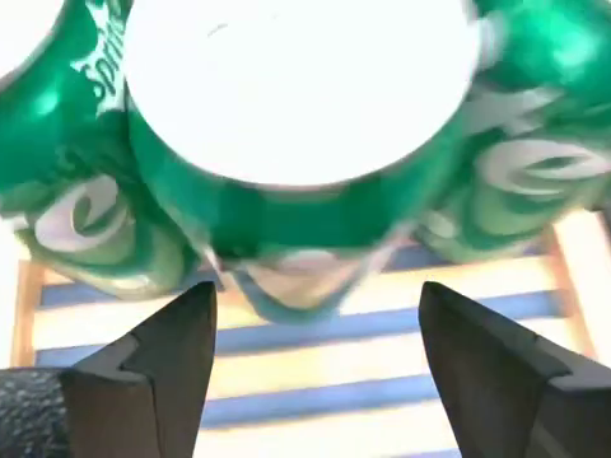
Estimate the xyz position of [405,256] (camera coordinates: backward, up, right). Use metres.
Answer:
(-0.174, -0.011, 0.041)

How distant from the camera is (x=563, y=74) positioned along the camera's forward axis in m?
0.076

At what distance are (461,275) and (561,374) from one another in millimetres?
112

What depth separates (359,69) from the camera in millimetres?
64

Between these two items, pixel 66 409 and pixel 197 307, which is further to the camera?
pixel 197 307

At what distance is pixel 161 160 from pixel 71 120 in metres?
0.018

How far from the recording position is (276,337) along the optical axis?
0.163m

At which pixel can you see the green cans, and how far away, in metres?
(304,140), 0.061 metres

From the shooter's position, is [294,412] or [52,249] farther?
[294,412]

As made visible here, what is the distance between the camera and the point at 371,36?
0.213 feet

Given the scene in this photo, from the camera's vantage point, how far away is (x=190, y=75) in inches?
2.50

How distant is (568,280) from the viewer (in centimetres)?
17.0

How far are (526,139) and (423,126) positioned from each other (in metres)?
0.039

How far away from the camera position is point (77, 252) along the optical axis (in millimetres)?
93

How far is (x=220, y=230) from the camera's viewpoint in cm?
7.2

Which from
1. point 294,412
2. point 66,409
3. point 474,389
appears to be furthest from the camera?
point 294,412

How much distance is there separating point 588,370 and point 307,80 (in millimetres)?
62

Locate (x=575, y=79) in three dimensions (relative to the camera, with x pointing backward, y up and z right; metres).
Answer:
(-0.076, 0.027, 0.048)
